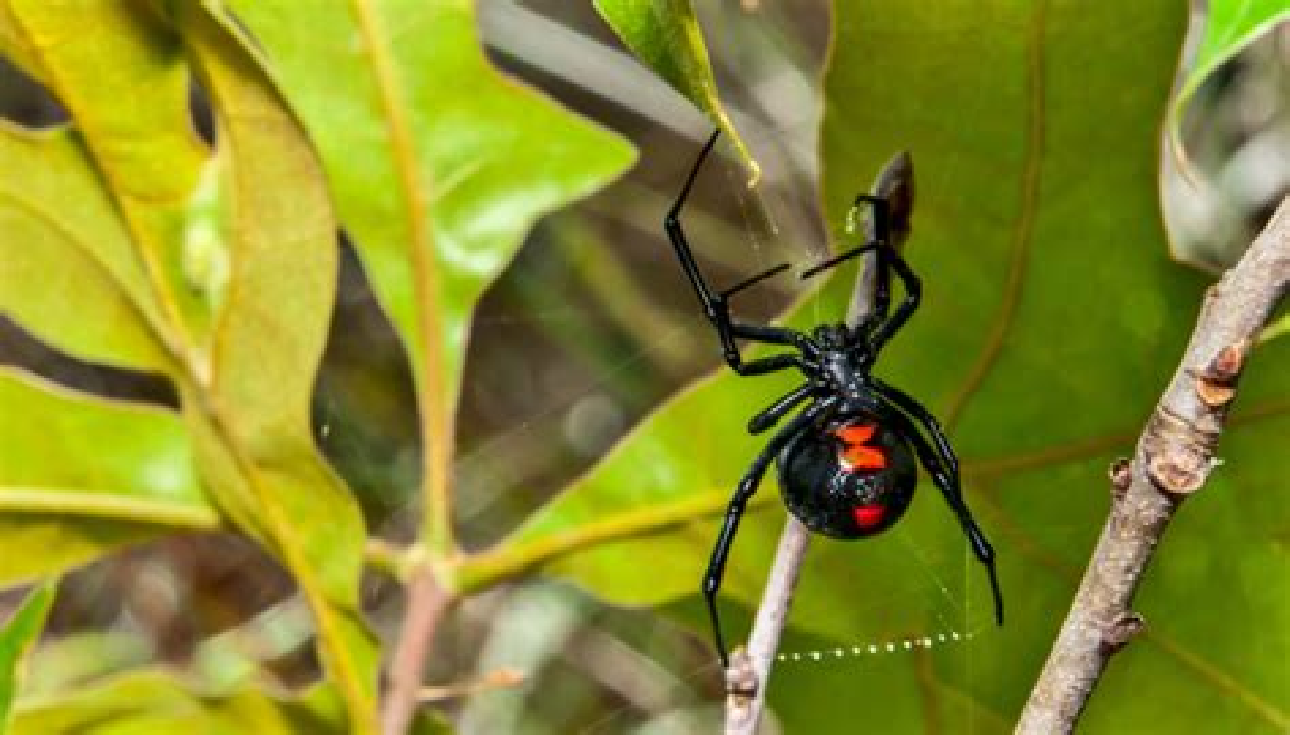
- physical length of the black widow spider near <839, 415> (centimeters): 3.1
